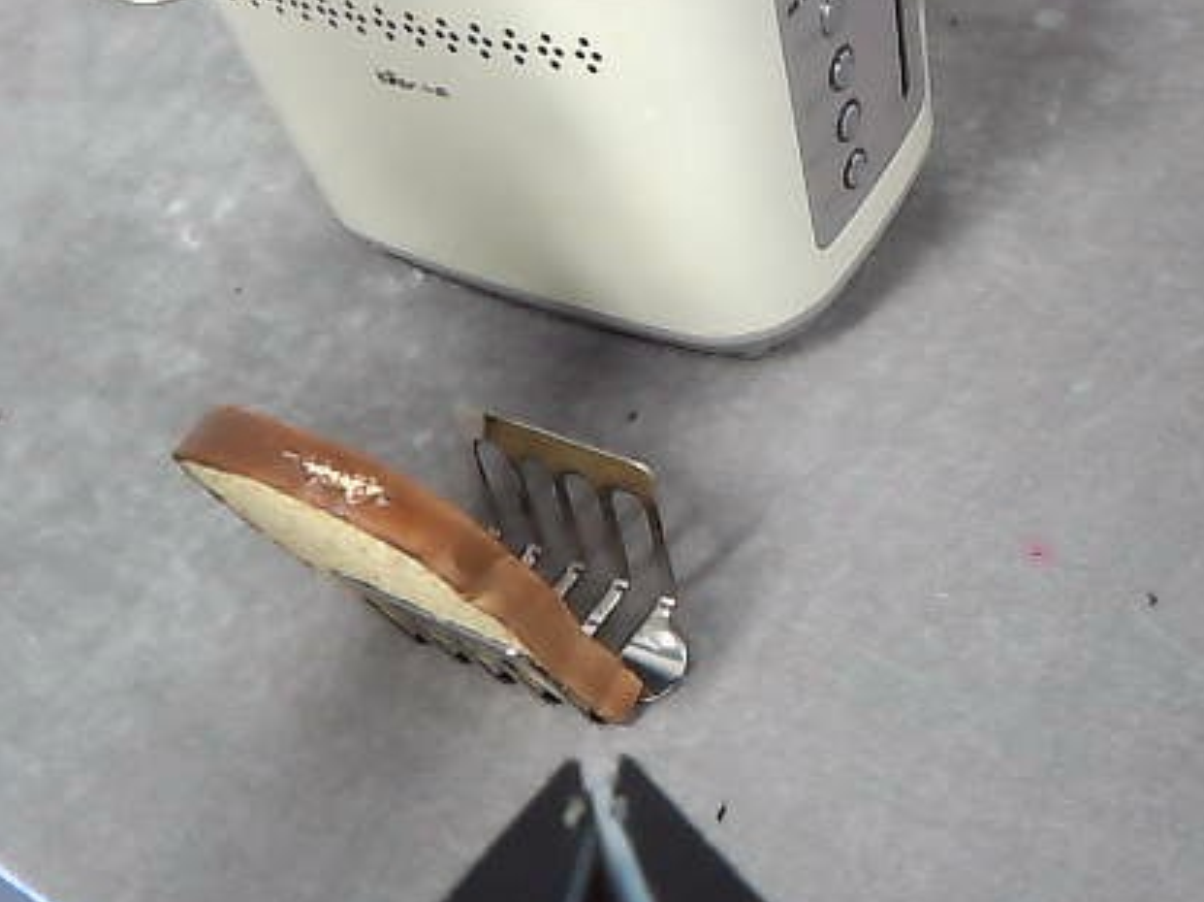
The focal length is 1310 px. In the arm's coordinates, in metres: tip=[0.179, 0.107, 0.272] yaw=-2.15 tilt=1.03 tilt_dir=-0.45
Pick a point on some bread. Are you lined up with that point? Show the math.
Bread: pixel (353, 516)
Going straight down, the gripper lands: below the picture
Offset right in the picture ≈ -0.086 m
Offset up in the picture ≈ 0.143 m
Picture right, in the arm's axes = (cos(yaw), sin(yaw)) = (cos(-2.15), sin(-2.15)) = (-0.547, -0.837)
Picture up, in the arm's axes = (-sin(yaw), cos(yaw)) = (0.837, -0.547)
Move = offset right · picture right + offset up · picture up = -0.086 · (-0.547, -0.837) + 0.143 · (0.837, -0.547) = (0.167, -0.006) m
Goal = tip + move = (0.179, 0.107) + (0.167, -0.006) = (0.346, 0.101) m
Distance to move = √(0.167² + (-0.006)²) = 0.167 m
Lined up (within 0.02 m)? 0.167 ≥ 0.02, so no
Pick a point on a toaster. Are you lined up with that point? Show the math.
Toaster: pixel (612, 85)
Going straight down, the gripper lands: below the picture
Offset right in the picture ≈ -0.021 m
Offset up in the picture ≈ 0.291 m
Picture right, in the arm's axes = (cos(yaw), sin(yaw)) = (cos(-2.15), sin(-2.15)) = (-0.547, -0.837)
Picture up, in the arm's axes = (-sin(yaw), cos(yaw)) = (0.837, -0.547)
Move = offset right · picture right + offset up · picture up = -0.021 · (-0.547, -0.837) + 0.291 · (0.837, -0.547) = (0.255, -0.142) m
Goal = tip + move = (0.179, 0.107) + (0.255, -0.142) = (0.434, -0.035) m
Distance to move = √(0.255² + (-0.142)²) = 0.292 m
Lined up (within 0.02 m)? 0.292 ≥ 0.02, so no
